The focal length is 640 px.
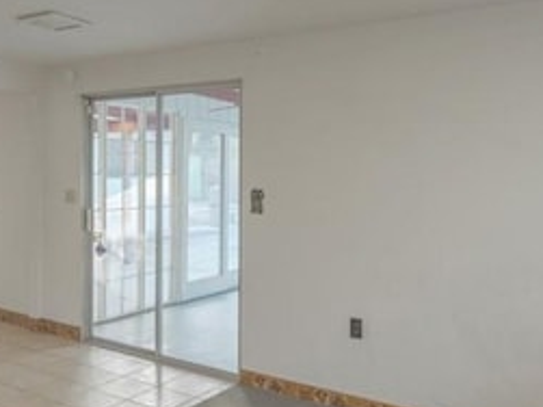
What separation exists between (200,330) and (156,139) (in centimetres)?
168

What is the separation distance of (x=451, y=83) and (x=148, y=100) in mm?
2364

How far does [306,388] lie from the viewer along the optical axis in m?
4.20

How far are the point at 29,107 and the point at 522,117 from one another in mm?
3840

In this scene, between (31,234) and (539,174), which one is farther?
(31,234)

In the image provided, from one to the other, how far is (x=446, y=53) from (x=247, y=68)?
4.11 ft

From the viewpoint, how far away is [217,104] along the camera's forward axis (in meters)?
5.22

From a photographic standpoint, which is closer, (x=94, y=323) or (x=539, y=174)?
(x=539, y=174)

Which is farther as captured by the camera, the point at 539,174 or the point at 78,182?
the point at 78,182

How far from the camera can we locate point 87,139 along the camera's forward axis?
5069 mm

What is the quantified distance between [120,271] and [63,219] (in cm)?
65

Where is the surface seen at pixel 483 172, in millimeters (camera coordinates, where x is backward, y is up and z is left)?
(-3675, 180, -1095)

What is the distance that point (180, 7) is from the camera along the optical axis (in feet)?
11.1

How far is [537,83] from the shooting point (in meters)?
3.52

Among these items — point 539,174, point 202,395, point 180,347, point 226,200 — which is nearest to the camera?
point 539,174

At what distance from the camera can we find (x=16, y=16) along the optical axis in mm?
3410

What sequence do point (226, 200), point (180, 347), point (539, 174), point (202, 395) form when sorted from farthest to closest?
point (226, 200)
point (180, 347)
point (202, 395)
point (539, 174)

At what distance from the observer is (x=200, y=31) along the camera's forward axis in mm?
3990

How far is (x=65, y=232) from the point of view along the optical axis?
519 centimetres

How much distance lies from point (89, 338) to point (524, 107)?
3628 millimetres

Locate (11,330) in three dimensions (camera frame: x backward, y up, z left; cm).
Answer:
(-537, -112, 230)

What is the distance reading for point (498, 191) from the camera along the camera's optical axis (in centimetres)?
365

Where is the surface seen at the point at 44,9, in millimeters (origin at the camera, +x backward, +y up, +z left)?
(-3297, 1070, 1257)
